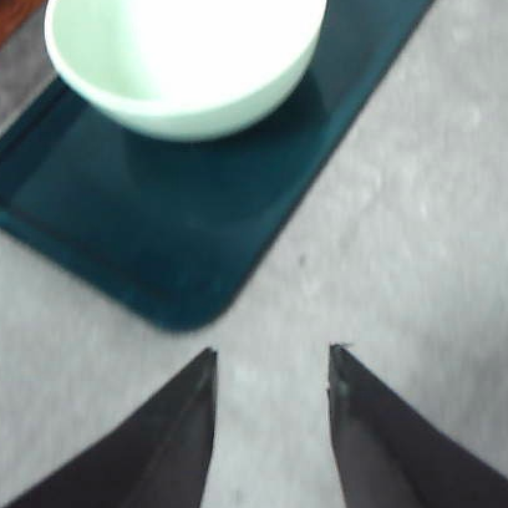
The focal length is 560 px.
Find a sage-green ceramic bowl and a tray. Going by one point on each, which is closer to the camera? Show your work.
Sage-green ceramic bowl: at (183, 32), depth ≈ 31.8 cm
Tray: at (167, 224), depth ≈ 28.0 cm
Depths: 28.0 < 31.8
Closer to the camera: tray
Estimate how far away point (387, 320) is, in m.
0.253
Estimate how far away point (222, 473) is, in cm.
23.3
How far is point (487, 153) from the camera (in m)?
0.283
